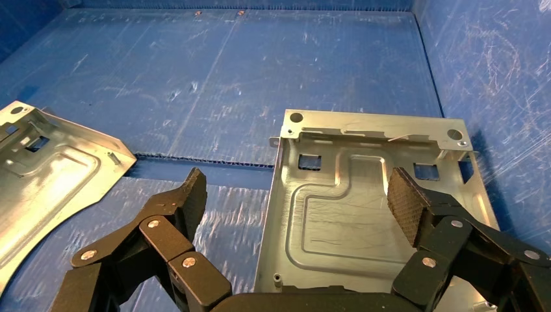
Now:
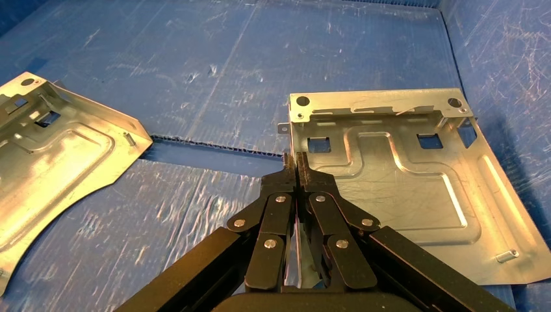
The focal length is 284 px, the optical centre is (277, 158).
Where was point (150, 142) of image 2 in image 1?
[134, 160]
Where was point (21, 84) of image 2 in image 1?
[11, 112]
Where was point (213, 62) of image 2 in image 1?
[194, 79]
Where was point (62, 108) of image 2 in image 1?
[51, 132]
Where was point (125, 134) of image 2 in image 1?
[109, 154]
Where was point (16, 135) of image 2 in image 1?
[7, 161]
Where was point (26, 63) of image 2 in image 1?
[17, 92]
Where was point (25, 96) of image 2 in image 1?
[15, 123]
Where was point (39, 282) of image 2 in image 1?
[28, 300]
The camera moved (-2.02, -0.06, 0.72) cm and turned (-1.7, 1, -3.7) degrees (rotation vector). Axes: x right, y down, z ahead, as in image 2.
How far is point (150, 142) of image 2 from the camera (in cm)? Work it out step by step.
In image 1: (134, 160)
Lens distortion: small
With the camera's turn undone = (134, 160) rotated by (1.7, -1, 3.7) degrees = (128, 142)
Disparity in x = 128 - 150 = -22 px
Pixels from centre = 128 - 277 = -149 px
Depth = (focal length * move right - pixels from centre * move ahead) / disparity = (284 * (-2.02) - (-149) * 0.72) / (-22) = (-573.68 - (-107.28)) / (-22) = -466.4 / (-22) = 21.2 cm
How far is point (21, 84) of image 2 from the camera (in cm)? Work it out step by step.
In image 1: (11, 112)
Lens distortion: small
With the camera's turn undone = (11, 112) rotated by (1.7, -1, 3.7) degrees = (4, 85)
Disparity in x = 4 - 21 = -17 px
Pixels from centre = 4 - 277 = -273 px
Depth = (focal length * move right - pixels from centre * move ahead) / disparity = (284 * (-2.02) - (-273) * 0.72) / (-17) = (-573.68 - (-196.56)) / (-17) = -377.12 / (-17) = 22.2 cm
